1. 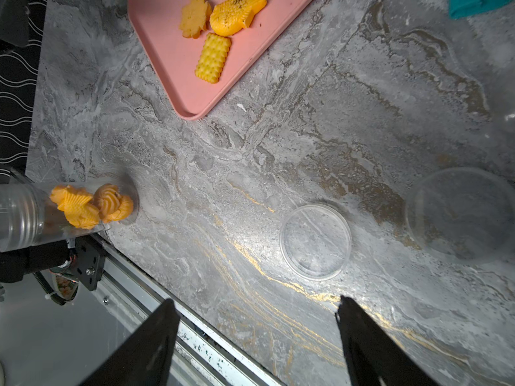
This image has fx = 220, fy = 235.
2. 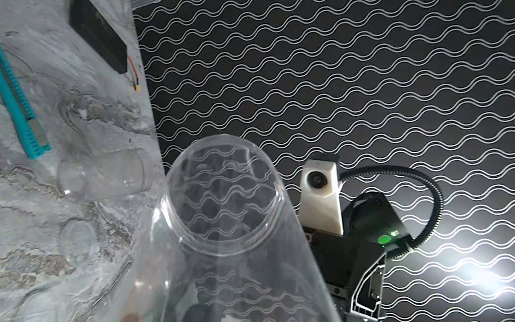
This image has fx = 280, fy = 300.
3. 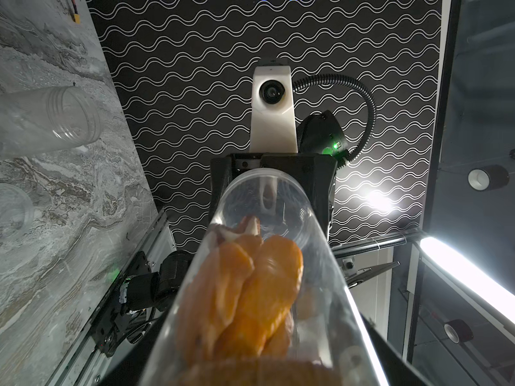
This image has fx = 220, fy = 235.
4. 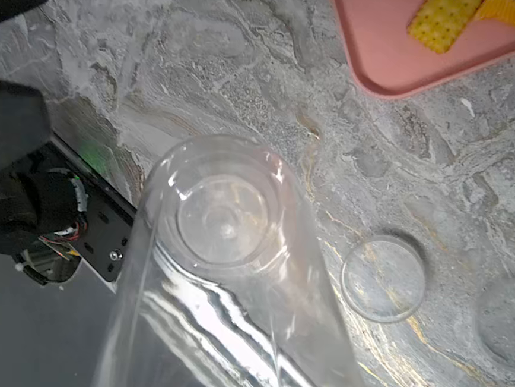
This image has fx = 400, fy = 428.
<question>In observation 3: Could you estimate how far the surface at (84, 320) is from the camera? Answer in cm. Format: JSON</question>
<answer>{"result_cm": 36.6}</answer>
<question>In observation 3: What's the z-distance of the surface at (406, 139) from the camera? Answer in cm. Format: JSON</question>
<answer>{"result_cm": 68.8}</answer>
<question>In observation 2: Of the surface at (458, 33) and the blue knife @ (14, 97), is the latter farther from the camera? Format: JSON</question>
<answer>{"result": false}</answer>
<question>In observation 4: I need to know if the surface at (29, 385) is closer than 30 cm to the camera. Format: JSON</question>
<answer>{"result": false}</answer>
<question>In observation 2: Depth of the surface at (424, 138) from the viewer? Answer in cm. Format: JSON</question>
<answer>{"result_cm": 74.5}</answer>
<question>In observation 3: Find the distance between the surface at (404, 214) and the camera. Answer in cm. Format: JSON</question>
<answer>{"result_cm": 78.6}</answer>
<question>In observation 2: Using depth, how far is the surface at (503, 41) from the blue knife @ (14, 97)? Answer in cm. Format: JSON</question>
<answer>{"result_cm": 97.3}</answer>
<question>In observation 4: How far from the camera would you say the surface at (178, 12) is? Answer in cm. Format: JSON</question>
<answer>{"result_cm": 38.7}</answer>
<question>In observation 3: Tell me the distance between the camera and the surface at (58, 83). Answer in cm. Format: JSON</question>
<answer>{"result_cm": 37.3}</answer>
